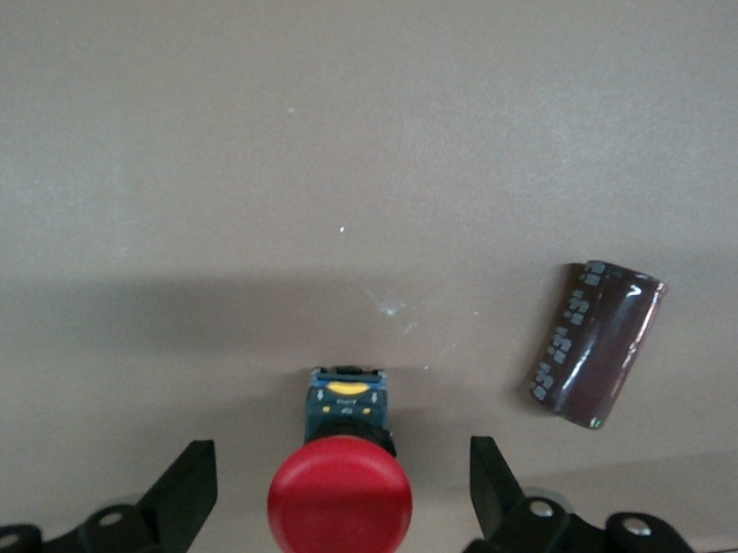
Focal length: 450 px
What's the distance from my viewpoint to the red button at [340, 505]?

Approximately 115 mm

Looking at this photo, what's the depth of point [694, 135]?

Approximately 183 mm

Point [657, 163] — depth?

Approximately 184 mm

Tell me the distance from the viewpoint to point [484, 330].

Approximately 189 mm

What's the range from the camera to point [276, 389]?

Approximately 189 mm

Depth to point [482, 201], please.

Approximately 183 mm

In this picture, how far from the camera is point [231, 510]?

Approximately 194 mm

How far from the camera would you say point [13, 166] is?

Approximately 174 mm

